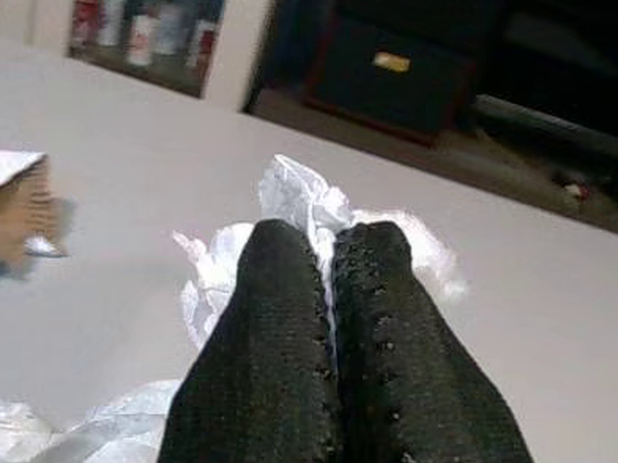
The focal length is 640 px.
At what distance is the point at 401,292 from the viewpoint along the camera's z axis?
77mm

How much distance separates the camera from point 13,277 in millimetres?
304

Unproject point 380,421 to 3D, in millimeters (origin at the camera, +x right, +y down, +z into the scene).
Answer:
(7, 18, 63)

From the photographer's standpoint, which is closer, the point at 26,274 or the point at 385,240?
the point at 385,240

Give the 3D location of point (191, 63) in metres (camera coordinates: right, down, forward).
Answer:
(-0.202, -0.288, 1.067)

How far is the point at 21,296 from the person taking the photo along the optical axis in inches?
11.64

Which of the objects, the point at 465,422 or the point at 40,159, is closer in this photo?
the point at 465,422

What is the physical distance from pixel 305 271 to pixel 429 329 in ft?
0.061

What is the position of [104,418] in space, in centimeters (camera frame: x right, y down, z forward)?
(-3.2, 2.9, 9.8)

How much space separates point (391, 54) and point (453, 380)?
3.167 ft

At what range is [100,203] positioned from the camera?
0.389m

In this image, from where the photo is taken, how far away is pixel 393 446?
0.060 meters

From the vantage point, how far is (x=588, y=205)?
1030 millimetres

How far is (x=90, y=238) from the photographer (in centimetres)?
35.3

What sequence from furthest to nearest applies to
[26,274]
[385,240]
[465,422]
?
[26,274] → [385,240] → [465,422]

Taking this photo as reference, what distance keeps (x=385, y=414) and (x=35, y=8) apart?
106.5 cm

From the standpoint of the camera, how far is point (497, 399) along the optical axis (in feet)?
0.222

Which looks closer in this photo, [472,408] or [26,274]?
[472,408]

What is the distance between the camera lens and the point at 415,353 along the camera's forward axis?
0.221ft

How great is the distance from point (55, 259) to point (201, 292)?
23.1 centimetres

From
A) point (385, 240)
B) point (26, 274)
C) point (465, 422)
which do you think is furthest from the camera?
point (26, 274)

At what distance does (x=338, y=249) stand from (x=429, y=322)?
2.7 centimetres
